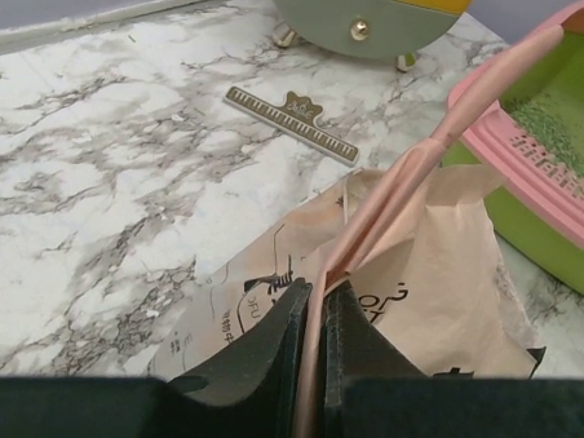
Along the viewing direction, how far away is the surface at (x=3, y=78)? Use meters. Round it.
0.48 m.
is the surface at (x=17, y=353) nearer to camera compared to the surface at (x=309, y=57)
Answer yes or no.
Yes.
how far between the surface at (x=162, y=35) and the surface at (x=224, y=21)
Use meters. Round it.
0.08 m.
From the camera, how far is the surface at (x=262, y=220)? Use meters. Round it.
0.44 m.
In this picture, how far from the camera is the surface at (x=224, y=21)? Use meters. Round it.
0.61 m.
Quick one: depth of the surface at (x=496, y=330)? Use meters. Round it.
0.19 m.
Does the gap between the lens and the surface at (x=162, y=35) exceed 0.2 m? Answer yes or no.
Yes.
